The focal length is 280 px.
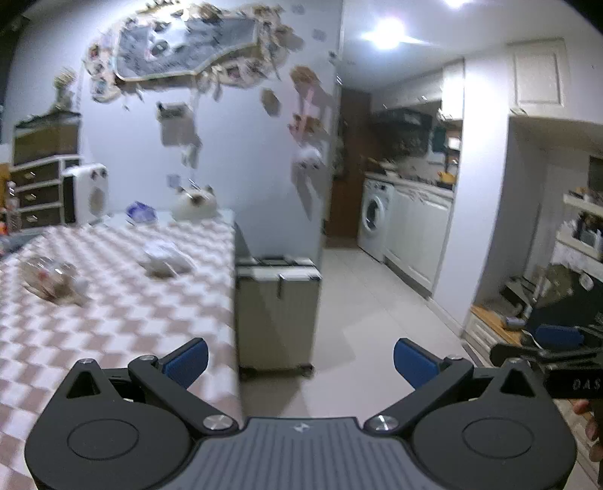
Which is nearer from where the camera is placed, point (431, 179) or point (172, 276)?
point (172, 276)

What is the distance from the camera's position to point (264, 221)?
48.53 inches

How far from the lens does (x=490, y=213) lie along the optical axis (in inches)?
56.16

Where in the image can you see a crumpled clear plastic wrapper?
(51, 279)

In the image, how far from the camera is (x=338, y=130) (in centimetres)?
306.9

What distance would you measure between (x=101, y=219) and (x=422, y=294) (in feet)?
7.54

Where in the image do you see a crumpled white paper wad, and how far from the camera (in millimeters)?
(166,258), 506 millimeters

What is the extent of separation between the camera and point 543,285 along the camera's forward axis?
1149 mm

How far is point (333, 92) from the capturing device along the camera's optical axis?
105.0 cm

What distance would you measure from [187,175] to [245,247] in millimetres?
420

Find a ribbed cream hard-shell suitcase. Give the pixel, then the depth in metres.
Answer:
[279,313], 1.163 metres

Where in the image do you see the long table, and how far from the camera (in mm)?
(113, 324), 352 mm

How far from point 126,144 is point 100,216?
0.34 m

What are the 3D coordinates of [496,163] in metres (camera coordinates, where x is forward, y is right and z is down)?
(1.318, 1.196, -0.687)

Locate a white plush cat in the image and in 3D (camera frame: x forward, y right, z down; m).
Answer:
(194, 205), at (0.938, -0.381, -0.250)

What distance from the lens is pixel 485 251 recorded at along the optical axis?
1500 millimetres

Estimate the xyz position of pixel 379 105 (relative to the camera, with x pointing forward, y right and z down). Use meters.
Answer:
(2.815, 0.930, -2.027)

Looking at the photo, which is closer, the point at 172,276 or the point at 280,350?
the point at 172,276

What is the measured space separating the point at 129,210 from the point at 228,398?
0.95 meters

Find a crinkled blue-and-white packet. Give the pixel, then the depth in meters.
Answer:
(140, 213), 0.879 meters

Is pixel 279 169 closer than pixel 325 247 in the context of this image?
Yes

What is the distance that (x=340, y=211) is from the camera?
3464mm

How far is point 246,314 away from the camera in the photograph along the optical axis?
1.14 metres
